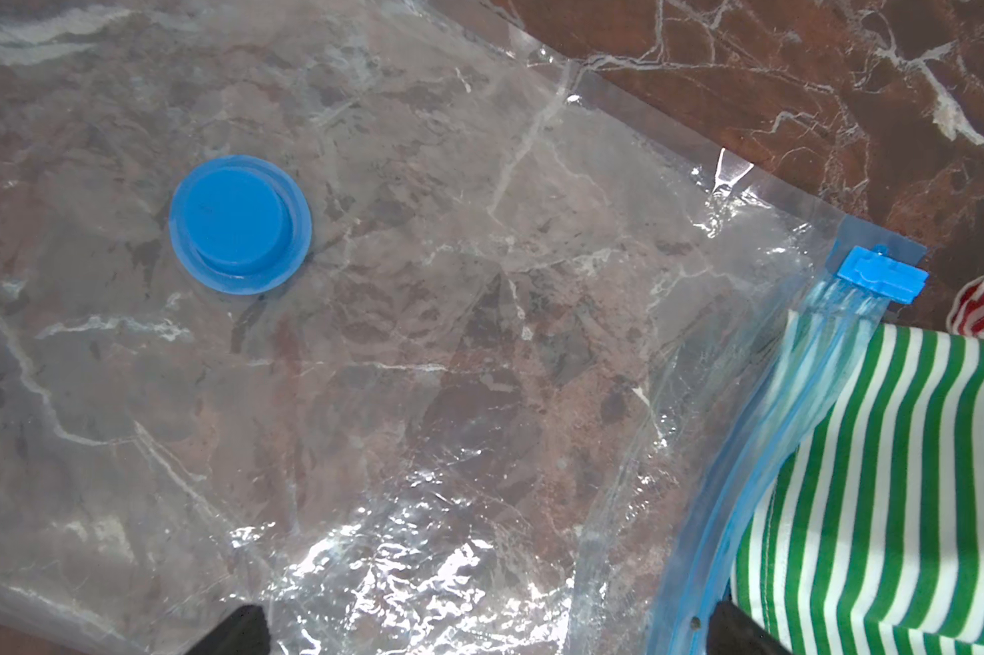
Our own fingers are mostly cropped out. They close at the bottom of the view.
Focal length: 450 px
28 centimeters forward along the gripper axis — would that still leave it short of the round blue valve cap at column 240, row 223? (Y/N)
N.
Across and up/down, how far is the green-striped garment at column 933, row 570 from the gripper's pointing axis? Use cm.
The gripper should go 16.8 centimeters right and 4.9 centimeters down.
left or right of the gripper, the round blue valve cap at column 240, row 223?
Confirmed: left.
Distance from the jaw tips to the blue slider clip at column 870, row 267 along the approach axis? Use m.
0.134 meters in the pointing direction.
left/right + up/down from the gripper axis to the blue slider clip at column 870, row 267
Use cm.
The alignment correction needed for the blue slider clip at column 870, row 267 in the gripper's own frame is 17.2 centimeters right and 3.7 centimeters up.
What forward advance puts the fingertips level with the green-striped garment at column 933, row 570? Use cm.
5.5 centimeters ahead.
